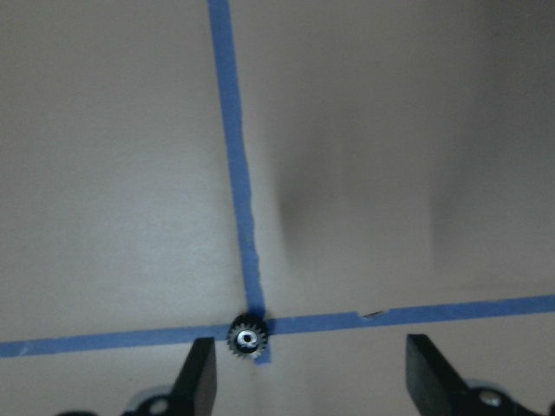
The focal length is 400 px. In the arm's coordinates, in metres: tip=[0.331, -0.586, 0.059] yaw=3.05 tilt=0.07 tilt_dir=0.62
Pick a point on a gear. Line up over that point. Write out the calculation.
Gear: pixel (247, 335)
Where the gripper would land: (307, 296)
Offset right in the image ≈ -0.032 m
Offset up in the image ≈ -0.021 m
Image right, in the arm's axes = (cos(yaw), sin(yaw)) = (cos(3.05), sin(3.05)) = (-0.996, 0.091)
Image up, in the arm's axes = (-sin(yaw), cos(yaw)) = (-0.091, -0.996)
Move = offset right × image right + offset up × image up = -0.032 × (-0.996, 0.091) + (-0.021) × (-0.091, -0.996) = (0.034, 0.018) m
Goal = tip + move = (0.331, -0.586) + (0.034, 0.018) = (0.365, -0.568) m
Distance to move = √(0.034² + 0.018²) = 0.038 m
Lined up to begin with (within 0.02 m)? 0.038 ≥ 0.02, so no
